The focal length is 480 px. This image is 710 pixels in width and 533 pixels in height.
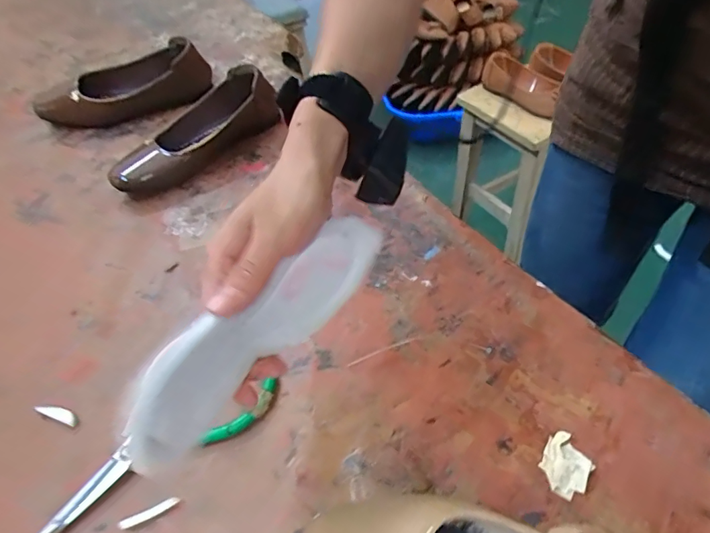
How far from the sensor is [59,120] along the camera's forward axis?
660mm

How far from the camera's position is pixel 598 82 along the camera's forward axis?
0.47 metres

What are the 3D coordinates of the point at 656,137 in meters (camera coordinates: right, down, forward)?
(0.280, -0.120, 0.430)

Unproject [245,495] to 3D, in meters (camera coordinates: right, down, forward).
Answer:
(-0.079, 0.165, 0.344)

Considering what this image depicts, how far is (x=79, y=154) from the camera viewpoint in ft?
2.09

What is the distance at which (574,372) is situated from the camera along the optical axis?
37.8 centimetres

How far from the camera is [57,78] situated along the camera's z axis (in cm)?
76.7

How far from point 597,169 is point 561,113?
0.255 ft

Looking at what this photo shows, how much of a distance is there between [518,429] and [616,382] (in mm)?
89

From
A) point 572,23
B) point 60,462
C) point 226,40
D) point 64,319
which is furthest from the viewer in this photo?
point 572,23

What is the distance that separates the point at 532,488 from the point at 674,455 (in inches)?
4.13

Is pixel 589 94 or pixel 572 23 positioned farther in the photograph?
pixel 572 23

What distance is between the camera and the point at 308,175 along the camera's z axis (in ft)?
0.90

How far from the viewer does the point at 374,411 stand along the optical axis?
1.227 feet

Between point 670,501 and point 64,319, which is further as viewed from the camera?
point 64,319

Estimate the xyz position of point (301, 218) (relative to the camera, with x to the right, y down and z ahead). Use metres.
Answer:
(-0.029, -0.026, 0.263)

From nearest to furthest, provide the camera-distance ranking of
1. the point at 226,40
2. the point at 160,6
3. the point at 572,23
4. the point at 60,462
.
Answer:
1. the point at 60,462
2. the point at 226,40
3. the point at 160,6
4. the point at 572,23

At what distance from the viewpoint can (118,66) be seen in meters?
0.74

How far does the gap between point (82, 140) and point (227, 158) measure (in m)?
0.22

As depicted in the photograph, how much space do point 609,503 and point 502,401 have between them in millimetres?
95

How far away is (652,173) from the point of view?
0.45 m

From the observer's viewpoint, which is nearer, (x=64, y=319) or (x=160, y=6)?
(x=64, y=319)

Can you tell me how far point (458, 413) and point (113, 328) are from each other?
322 mm
